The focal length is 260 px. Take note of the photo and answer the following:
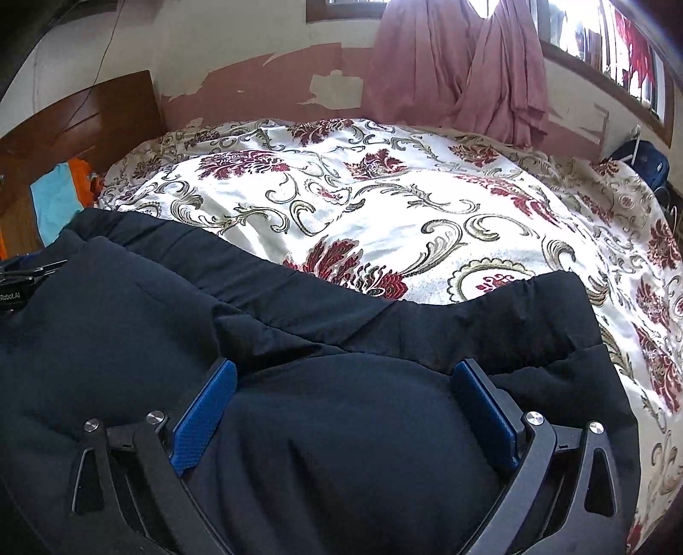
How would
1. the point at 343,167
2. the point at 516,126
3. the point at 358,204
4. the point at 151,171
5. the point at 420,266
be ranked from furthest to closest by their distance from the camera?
1. the point at 151,171
2. the point at 516,126
3. the point at 343,167
4. the point at 358,204
5. the point at 420,266

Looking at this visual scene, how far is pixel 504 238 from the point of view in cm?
19.2

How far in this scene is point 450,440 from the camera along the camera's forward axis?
76 millimetres

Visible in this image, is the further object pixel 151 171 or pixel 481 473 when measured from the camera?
pixel 151 171

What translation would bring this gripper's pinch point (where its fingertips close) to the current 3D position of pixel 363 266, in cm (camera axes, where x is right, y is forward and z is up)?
(1.7, 10.7, 5.6)

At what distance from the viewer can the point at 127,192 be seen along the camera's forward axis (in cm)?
57.2

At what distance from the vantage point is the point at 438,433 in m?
0.079

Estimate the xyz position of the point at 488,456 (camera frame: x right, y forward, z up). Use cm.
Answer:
(4.9, 6.5, -5.7)

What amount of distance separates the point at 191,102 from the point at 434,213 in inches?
53.48

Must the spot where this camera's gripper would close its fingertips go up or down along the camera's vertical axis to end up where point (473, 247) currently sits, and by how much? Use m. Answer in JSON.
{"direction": "up", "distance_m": 0.069}

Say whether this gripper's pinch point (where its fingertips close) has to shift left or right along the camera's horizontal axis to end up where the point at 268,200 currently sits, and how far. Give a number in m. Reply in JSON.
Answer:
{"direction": "left", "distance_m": 0.099}

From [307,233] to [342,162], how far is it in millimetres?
290

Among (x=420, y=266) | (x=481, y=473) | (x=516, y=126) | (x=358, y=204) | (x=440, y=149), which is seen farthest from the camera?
(x=516, y=126)

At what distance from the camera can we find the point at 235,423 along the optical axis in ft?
0.292

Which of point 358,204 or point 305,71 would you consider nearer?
point 358,204

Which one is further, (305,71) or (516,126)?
(305,71)

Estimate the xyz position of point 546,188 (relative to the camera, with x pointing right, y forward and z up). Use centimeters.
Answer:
(40.0, 37.4, 19.6)

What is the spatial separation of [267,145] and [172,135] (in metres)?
0.642

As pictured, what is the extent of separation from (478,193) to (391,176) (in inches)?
5.19

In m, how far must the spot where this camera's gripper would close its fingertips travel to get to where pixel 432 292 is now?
0.086

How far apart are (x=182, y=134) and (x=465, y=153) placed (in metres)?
1.062

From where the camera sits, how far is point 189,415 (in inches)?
2.63

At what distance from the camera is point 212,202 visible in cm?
30.9

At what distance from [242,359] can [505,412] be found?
0.375 ft

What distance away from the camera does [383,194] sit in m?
0.299

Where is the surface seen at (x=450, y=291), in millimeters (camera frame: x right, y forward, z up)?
(75, 173, -2)

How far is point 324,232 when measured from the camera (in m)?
0.314
